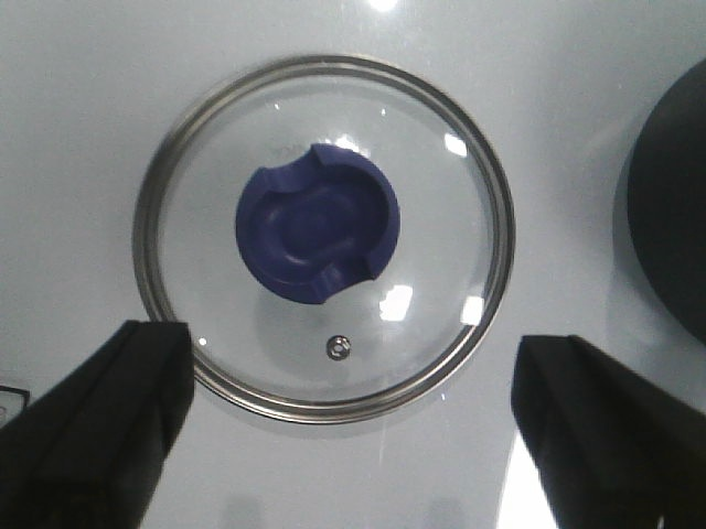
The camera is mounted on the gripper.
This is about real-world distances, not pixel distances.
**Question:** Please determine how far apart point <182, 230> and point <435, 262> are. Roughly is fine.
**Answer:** 122 mm

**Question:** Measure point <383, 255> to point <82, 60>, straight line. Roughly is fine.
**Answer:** 187 mm

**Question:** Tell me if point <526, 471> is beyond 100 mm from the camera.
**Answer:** Yes

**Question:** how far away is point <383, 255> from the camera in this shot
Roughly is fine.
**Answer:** 203 mm

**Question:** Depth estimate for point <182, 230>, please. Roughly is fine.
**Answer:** 261 mm

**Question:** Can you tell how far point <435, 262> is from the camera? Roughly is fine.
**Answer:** 258 mm

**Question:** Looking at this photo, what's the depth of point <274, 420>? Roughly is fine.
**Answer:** 253 mm

